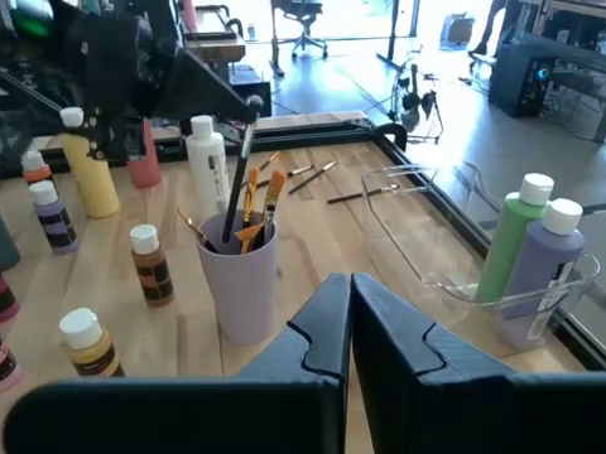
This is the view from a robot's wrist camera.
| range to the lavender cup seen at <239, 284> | 0.39 meters. |
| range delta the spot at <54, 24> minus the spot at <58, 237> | -0.24 meters. |
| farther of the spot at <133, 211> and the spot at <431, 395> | The spot at <133, 211>. |
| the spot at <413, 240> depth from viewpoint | 0.59 meters. |
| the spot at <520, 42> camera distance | 3.06 meters. |
